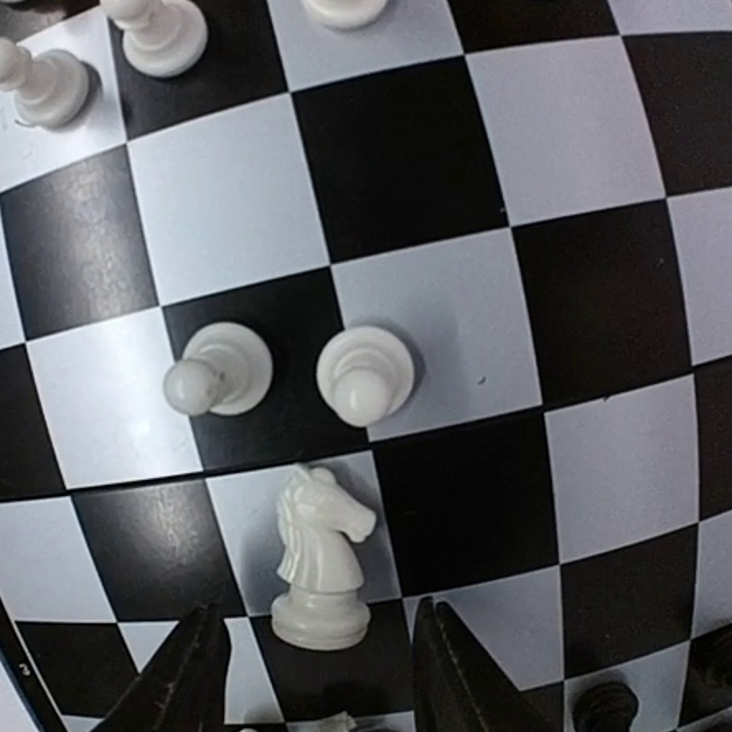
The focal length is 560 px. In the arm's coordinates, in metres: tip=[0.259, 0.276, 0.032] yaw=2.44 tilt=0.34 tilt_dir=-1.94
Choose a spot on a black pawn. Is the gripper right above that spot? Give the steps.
Black pawn: pixel (609, 708)
Spot straight below the gripper: (316, 629)
Gap right in the image ~ 0.063 m
Gap up in the image ~ -0.030 m
Image right, in the arm's axes = (cos(yaw), sin(yaw)) = (cos(2.44), sin(2.44)) = (-0.764, 0.645)
Image up, in the arm's axes = (-sin(yaw), cos(yaw)) = (-0.645, -0.764)
Move = gap right * image right + gap up * image up = 0.063 * (-0.764, 0.645) + (-0.030) * (-0.645, -0.764) = (-0.029, 0.064) m
Goal = tip + move = (0.259, 0.276) + (-0.029, 0.064) = (0.230, 0.340) m
Length of the move = sqrt((-0.029)**2 + 0.064**2) = 0.070 m
Lined up (within 0.02 m)? 0.070 >= 0.02, so no
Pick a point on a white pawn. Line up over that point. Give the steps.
White pawn: pixel (165, 28)
Spot straight below the gripper: (316, 629)
Gap right in the image ~ -0.023 m
Gap up in the image ~ 0.106 m
Image right, in the arm's axes = (cos(yaw), sin(yaw)) = (cos(2.44), sin(2.44)) = (-0.764, 0.645)
Image up, in the arm's axes = (-sin(yaw), cos(yaw)) = (-0.645, -0.764)
Move = gap right * image right + gap up * image up = -0.023 * (-0.764, 0.645) + 0.106 * (-0.645, -0.764) = (-0.051, -0.096) m
Goal = tip + move = (0.259, 0.276) + (-0.051, -0.096) = (0.208, 0.180) m
Length of the move = sqrt((-0.051)**2 + (-0.096)**2) = 0.109 m
Lined up before moving (within 0.02 m)? 0.109 >= 0.02, so no
